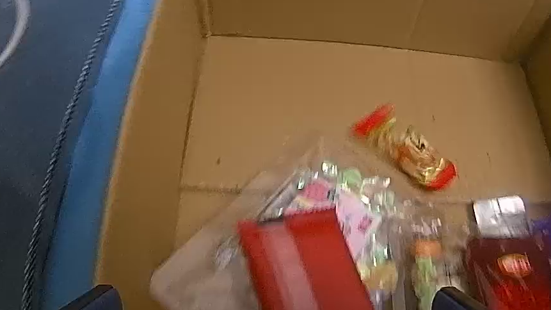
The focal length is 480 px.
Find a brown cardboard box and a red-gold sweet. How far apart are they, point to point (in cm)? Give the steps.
Brown cardboard box: at (166, 107), depth ≈ 26.4 cm
Red-gold sweet: at (404, 150), depth ≈ 31.0 cm
Difference in the image plane ≈ 14.9 cm
Depth difference = 31.0 - 26.4 = 4.6 cm
Straight-line distance = √(difference in the image plane² + depth difference²) = √(14.9² + 4.6²) = 15.6 cm
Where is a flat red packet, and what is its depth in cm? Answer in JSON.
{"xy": [311, 293], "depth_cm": 22.7}
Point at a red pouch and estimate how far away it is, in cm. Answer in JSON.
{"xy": [509, 271], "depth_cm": 24.8}
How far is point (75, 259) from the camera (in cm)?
30.2
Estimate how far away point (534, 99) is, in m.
0.338
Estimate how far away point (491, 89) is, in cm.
34.5
